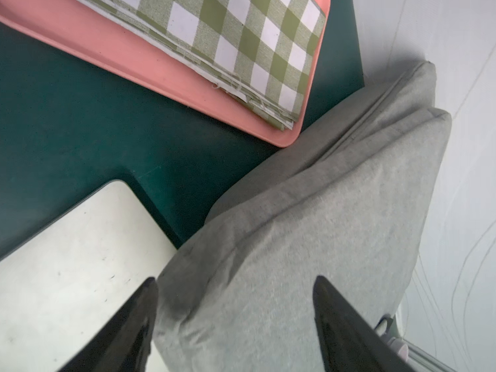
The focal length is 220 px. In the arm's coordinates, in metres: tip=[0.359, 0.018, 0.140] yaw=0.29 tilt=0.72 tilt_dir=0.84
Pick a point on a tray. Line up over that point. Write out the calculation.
Tray: pixel (37, 10)
Going straight down, the gripper lands at: (153, 218)
Offset right in the picture ≈ -0.065 m
Offset up in the picture ≈ 0.139 m
Picture right, in the arm's axes = (cos(yaw), sin(yaw)) = (cos(0.29), sin(0.29)) = (0.958, 0.286)
Picture up, in the arm's axes = (-sin(yaw), cos(yaw)) = (-0.286, 0.958)
Move = offset right × picture right + offset up × picture up = -0.065 × (0.958, 0.286) + 0.139 × (-0.286, 0.958) = (-0.102, 0.115) m
New position = tip + move = (0.359, 0.018) + (-0.102, 0.115) = (0.257, 0.133) m
Distance to move = √((-0.102)² + 0.115²) = 0.154 m
Lined up before the move (within 0.02 m)? 0.154 ≥ 0.02, so no
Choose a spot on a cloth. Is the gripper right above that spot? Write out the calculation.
Cloth: pixel (241, 28)
Going straight down, the gripper lands at: (153, 218)
Offset right in the picture ≈ 0.093 m
Offset up in the picture ≈ 0.168 m
Picture right, in the arm's axes = (cos(yaw), sin(yaw)) = (cos(0.29), sin(0.29)) = (0.958, 0.286)
Picture up, in the arm's axes = (-sin(yaw), cos(yaw)) = (-0.286, 0.958)
Move = offset right × picture right + offset up × picture up = 0.093 × (0.958, 0.286) + 0.168 × (-0.286, 0.958) = (0.041, 0.188) m
New position = tip + move = (0.359, 0.018) + (0.041, 0.188) = (0.400, 0.206) m
Distance to move = √(0.041² + 0.188²) = 0.192 m
Lined up (within 0.02 m)? 0.192 ≥ 0.02, so no
